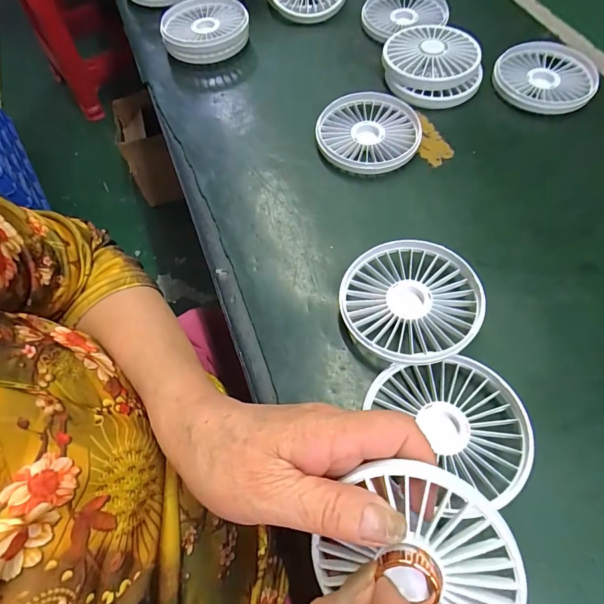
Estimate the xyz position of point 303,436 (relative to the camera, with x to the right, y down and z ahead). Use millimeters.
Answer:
(1, 58, 163)

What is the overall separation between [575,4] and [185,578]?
1116 mm

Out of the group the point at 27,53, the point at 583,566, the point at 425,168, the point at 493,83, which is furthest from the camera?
the point at 27,53

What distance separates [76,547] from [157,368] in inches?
3.42

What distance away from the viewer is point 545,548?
0.20 m

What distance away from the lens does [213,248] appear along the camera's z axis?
29.7 centimetres

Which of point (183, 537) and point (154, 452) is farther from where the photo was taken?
point (183, 537)

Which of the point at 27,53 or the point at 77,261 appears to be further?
the point at 27,53

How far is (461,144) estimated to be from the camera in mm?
336

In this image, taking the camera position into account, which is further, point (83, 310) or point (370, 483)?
point (83, 310)

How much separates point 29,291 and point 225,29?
12.87 inches

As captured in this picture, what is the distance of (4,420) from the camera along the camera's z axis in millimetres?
153

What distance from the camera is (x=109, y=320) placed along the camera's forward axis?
25.0 cm

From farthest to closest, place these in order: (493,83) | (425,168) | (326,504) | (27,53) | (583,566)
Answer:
1. (27,53)
2. (493,83)
3. (425,168)
4. (583,566)
5. (326,504)

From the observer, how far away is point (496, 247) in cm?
28.5

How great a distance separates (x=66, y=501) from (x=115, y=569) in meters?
0.04

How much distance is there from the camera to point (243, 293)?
277mm

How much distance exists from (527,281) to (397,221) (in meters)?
0.10

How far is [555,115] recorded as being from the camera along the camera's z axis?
344 mm

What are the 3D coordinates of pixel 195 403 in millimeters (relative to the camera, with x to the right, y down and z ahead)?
(-55, 52, 192)

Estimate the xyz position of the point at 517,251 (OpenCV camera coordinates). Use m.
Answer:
(0.161, -0.038, 0.282)

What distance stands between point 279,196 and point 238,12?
232 millimetres

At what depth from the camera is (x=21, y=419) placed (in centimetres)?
15.7
